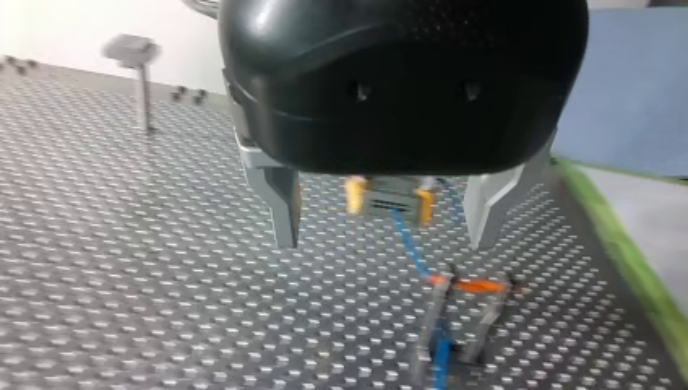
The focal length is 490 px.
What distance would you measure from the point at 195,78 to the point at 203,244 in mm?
487

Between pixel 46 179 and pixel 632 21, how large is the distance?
111.6 centimetres

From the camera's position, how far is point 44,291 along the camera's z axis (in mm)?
370

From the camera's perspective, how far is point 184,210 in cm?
48.3

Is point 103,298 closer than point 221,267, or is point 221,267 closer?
point 103,298

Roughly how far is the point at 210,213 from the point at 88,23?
818 mm

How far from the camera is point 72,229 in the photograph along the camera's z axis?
0.430 metres

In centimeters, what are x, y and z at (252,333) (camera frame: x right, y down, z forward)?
(-7.3, 9.2, 37.0)

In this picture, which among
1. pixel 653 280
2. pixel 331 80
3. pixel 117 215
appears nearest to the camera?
pixel 331 80

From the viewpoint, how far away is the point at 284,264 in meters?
0.442

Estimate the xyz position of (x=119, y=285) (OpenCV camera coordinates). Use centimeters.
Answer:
(-18.0, 5.8, 38.6)

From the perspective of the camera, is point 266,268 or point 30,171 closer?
point 266,268

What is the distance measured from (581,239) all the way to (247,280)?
38.5 centimetres

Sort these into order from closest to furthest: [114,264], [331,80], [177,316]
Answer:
[331,80] → [177,316] → [114,264]

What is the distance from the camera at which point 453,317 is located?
421mm

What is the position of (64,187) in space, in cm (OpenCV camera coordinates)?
(-27.7, -2.2, 48.1)

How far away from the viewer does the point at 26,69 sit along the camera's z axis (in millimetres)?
697

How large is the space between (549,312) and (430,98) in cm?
42.3

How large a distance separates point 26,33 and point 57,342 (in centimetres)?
104.5

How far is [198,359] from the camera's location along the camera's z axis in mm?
343

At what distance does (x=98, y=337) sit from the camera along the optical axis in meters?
0.345

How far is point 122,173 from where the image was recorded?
0.519 m

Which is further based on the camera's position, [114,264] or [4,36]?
[4,36]
